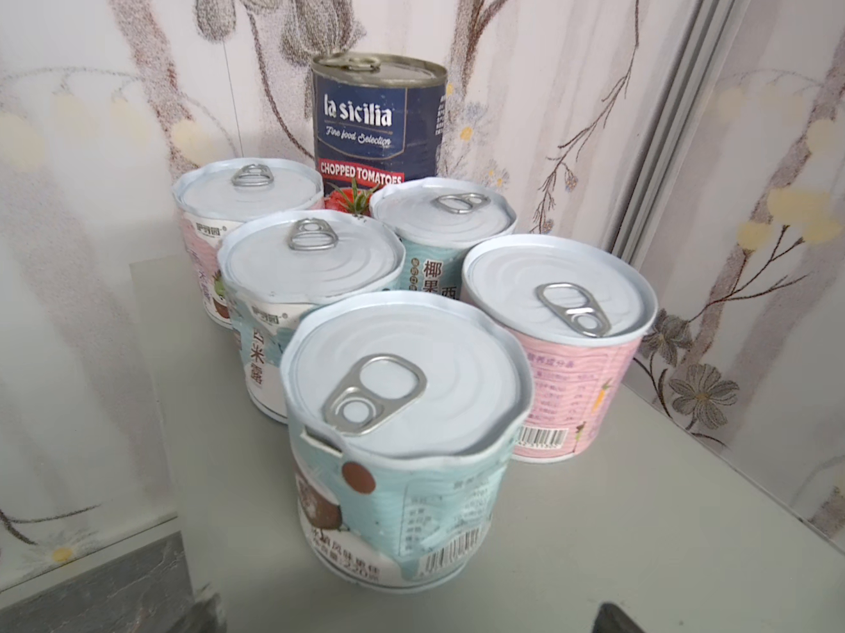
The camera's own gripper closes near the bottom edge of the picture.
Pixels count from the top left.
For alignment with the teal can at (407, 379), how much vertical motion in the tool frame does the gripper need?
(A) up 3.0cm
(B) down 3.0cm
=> (A)
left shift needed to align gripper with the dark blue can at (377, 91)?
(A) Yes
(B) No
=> (A)
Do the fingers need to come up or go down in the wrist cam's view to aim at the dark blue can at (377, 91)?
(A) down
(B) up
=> (B)
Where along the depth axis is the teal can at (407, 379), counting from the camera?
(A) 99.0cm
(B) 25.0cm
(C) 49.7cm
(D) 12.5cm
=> (D)
